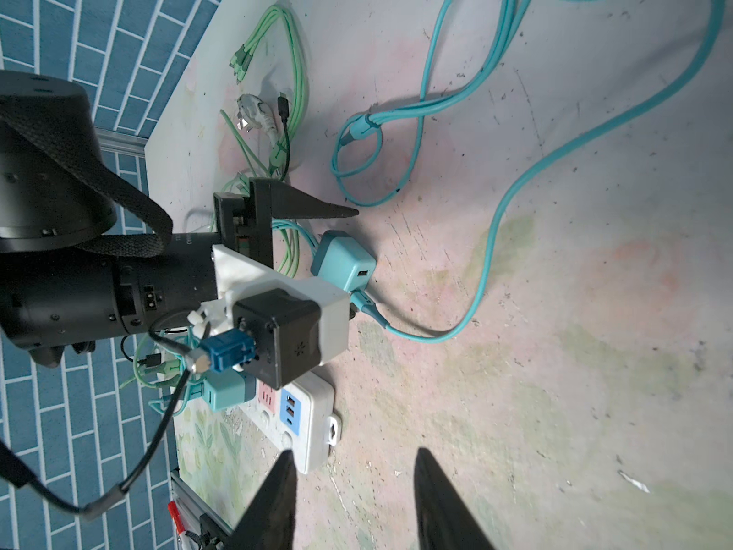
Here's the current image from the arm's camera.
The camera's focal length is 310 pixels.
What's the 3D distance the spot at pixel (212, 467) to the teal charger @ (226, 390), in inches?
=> 12 inches
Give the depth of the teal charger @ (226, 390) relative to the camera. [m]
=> 0.31 meters
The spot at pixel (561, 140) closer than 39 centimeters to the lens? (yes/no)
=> yes
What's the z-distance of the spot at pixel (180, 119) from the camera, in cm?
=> 53 centimeters
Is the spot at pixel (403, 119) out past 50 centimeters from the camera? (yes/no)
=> no
